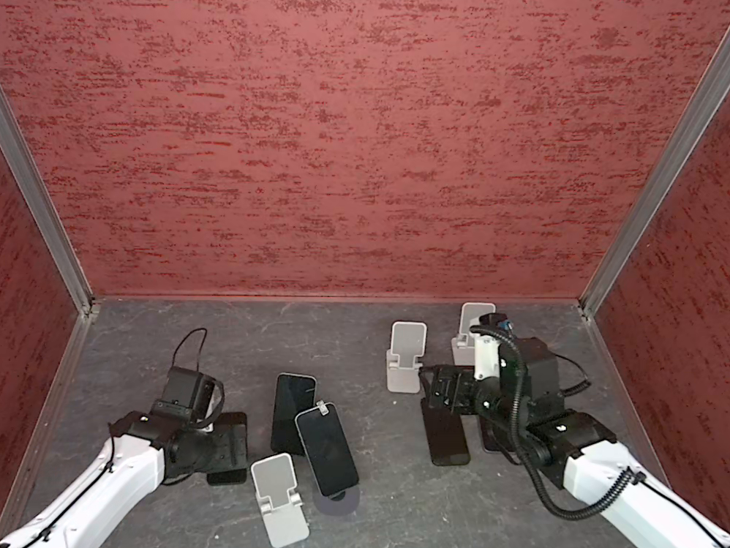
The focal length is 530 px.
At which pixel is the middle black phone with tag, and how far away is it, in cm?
(445, 434), 101.4 cm
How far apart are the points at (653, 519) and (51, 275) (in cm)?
113.5
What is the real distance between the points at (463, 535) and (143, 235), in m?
0.861
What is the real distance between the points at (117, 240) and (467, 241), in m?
0.751
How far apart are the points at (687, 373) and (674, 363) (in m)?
0.040
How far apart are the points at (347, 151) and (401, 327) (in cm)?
34.5
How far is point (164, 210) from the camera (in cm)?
107.1
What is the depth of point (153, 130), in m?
0.944
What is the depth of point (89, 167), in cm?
100.2
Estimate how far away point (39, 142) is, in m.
0.972
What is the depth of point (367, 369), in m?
1.111
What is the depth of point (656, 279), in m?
1.044
